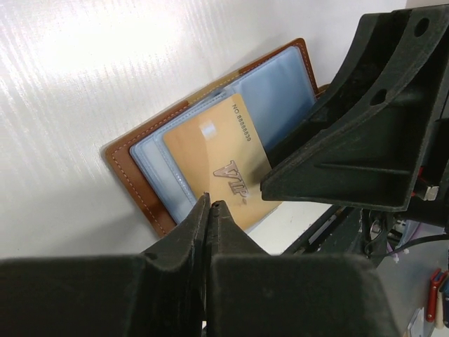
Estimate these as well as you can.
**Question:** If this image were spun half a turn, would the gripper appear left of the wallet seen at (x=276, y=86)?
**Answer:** no

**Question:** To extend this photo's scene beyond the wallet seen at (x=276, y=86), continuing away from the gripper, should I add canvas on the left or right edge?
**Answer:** right

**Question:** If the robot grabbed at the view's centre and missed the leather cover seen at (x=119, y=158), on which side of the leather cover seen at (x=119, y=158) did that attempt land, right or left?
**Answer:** right

